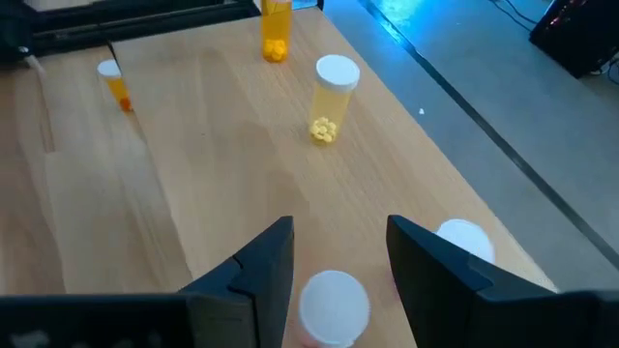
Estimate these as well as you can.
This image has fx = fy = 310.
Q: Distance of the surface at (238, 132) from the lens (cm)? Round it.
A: 23 cm
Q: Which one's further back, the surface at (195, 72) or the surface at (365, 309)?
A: the surface at (195, 72)
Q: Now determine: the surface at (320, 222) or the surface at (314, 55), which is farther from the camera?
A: the surface at (314, 55)
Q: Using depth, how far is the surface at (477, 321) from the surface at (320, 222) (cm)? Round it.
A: 14 cm
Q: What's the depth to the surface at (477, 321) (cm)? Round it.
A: 6 cm
